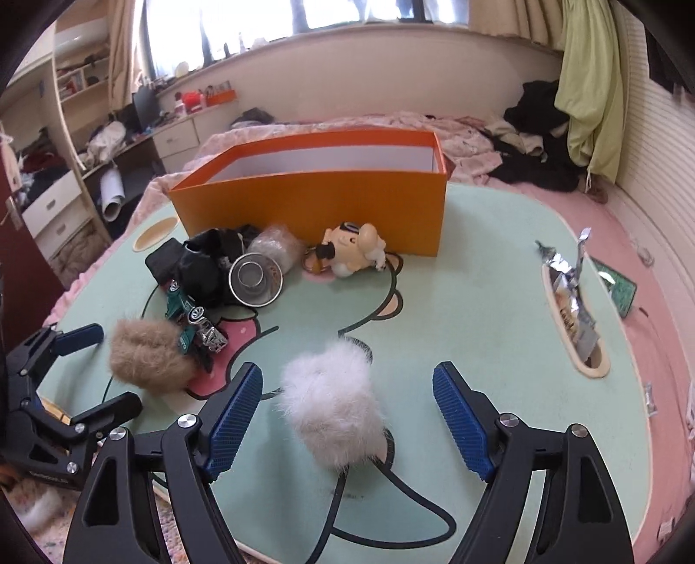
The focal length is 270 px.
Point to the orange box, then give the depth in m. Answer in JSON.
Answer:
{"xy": [313, 195], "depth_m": 0.176}

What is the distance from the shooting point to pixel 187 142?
1.085 meters

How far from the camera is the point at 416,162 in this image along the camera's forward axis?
25.0cm

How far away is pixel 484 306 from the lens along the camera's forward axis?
0.157m

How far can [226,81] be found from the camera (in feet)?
3.631

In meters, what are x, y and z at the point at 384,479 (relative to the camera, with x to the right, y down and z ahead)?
(0.016, 0.081, 0.096)

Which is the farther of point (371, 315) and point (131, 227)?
point (131, 227)

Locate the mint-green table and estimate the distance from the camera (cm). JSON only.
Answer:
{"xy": [478, 304], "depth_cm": 15.9}

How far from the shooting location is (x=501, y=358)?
0.130 m

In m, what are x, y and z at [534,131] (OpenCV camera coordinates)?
(0.825, -0.721, 0.793)

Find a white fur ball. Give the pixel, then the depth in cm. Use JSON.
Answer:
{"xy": [335, 408], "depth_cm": 9.2}

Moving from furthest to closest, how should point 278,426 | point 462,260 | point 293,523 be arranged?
point 462,260, point 278,426, point 293,523

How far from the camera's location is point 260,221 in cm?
20.3

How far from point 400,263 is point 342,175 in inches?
2.96

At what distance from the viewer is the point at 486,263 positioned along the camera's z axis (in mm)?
184

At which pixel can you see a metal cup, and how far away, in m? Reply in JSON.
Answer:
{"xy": [256, 278], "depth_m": 0.171}

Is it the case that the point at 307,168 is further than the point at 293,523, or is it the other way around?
the point at 307,168

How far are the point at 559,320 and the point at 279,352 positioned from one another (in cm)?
18.4

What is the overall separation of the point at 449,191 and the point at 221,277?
251 millimetres

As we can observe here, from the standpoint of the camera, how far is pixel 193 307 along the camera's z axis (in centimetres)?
14.2

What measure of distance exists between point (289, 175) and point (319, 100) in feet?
4.581
